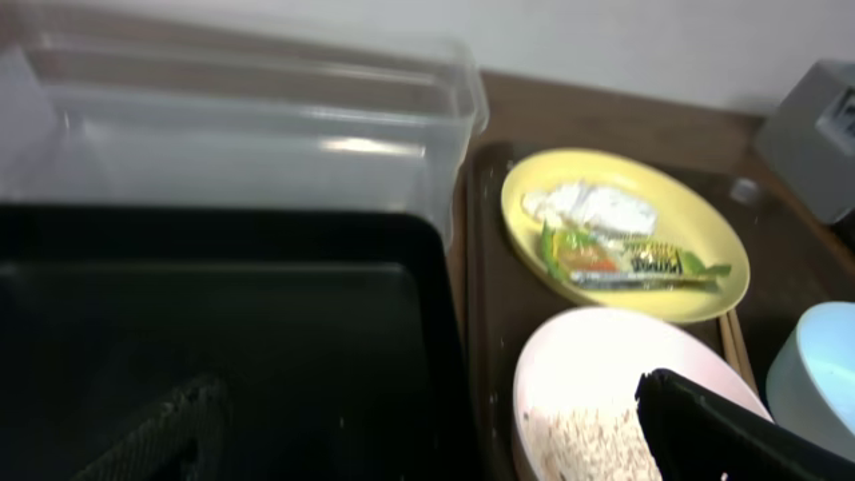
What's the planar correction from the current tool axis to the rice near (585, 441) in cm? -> right by 7.9 cm; down by 11.6 cm
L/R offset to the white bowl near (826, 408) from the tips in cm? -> right by 19.2 cm
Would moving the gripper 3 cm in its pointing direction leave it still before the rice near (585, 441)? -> yes
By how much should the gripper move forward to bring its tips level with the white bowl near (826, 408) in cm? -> 8.1 cm
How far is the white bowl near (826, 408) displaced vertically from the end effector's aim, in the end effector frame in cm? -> down by 9.1 cm
